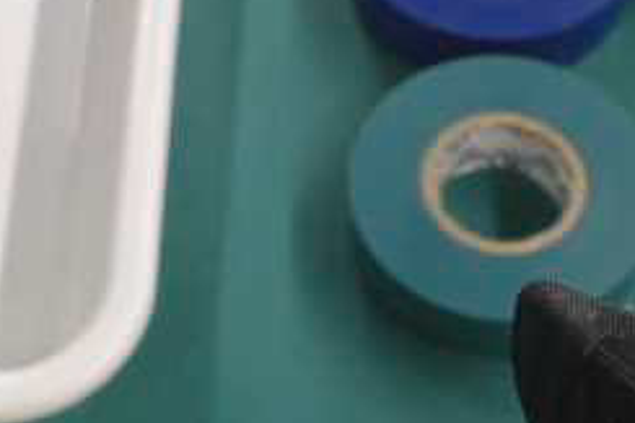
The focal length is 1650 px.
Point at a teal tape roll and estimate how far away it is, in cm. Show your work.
Position in the image: (527, 123)
Opposite edges: (367, 262), (630, 121)
Size in the image = √((630 − 367)² + (262 − 121)²) = 298 px
True size ≈ 7.1 cm
Depth = focal length × true size ÷ size in the image = 1650 × 7.1 ÷ 298 = 39.3 cm
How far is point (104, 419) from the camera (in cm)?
37.1
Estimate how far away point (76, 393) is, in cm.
33.3
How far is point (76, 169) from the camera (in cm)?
40.1
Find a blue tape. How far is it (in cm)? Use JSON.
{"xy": [434, 6], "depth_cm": 39.9}
